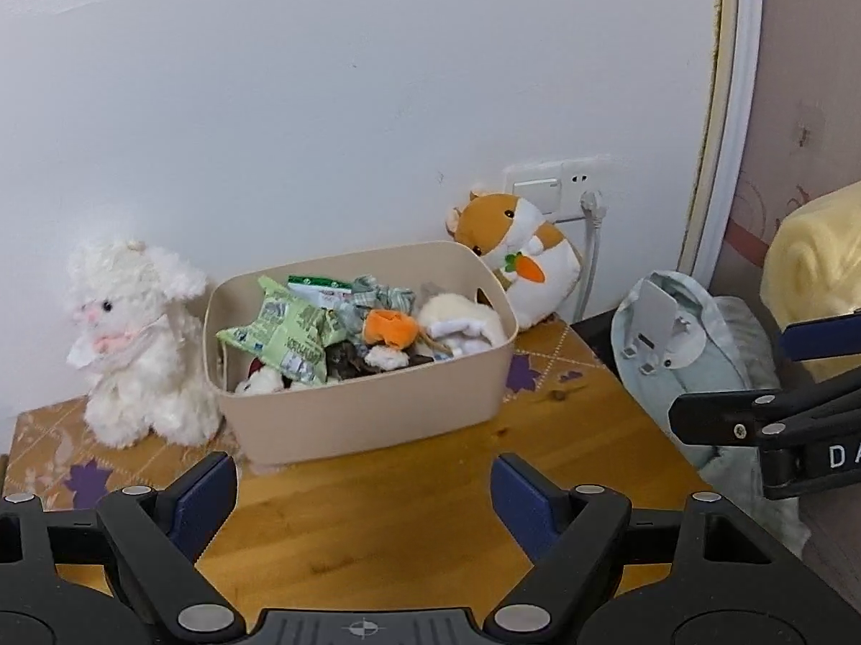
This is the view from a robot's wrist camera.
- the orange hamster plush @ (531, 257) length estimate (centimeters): 17.9
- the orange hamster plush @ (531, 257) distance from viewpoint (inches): 25.4
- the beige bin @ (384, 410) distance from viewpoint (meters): 0.507
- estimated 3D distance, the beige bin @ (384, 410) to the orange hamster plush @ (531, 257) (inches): 11.4
